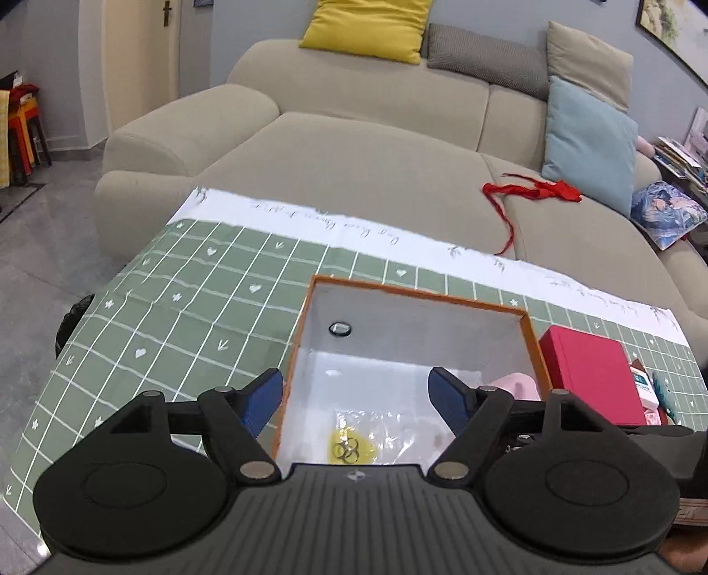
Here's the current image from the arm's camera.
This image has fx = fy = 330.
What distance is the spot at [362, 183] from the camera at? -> about 68.9 cm
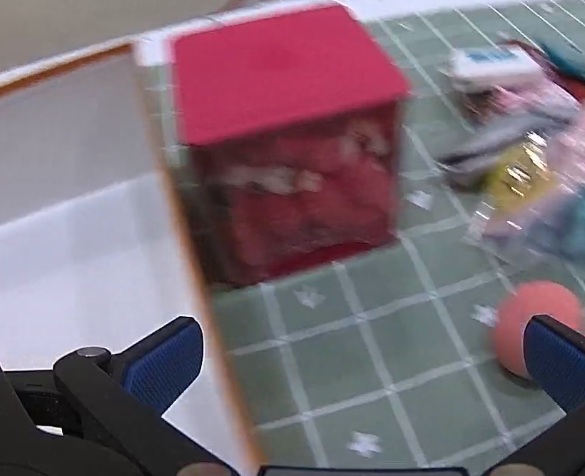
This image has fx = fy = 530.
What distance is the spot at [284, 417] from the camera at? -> about 27.9 cm
